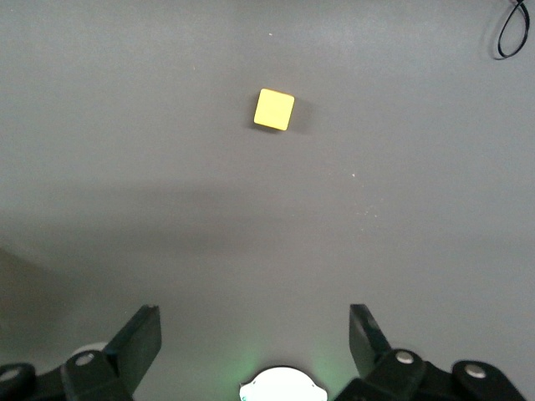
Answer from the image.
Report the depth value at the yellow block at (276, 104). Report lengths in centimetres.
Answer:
Roughly 46.5 centimetres
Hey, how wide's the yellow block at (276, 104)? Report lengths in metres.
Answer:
Roughly 0.048 metres
